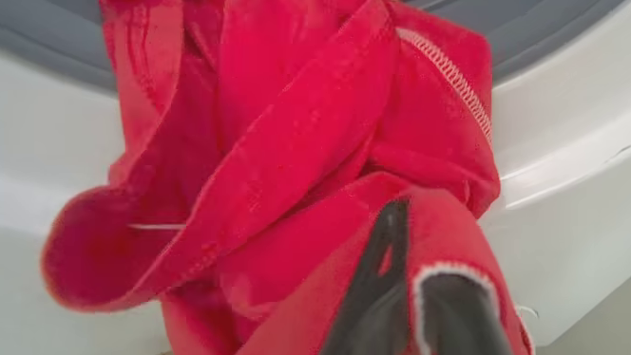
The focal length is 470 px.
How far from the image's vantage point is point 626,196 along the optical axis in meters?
0.230

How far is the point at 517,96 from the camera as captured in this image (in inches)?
8.59

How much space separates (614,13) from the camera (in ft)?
0.613

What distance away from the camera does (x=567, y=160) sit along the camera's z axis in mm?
231

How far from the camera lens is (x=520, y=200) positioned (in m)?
0.248

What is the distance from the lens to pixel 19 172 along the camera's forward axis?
25.1 centimetres

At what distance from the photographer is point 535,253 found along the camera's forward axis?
272mm

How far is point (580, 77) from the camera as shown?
20.5 cm

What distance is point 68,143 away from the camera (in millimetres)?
238
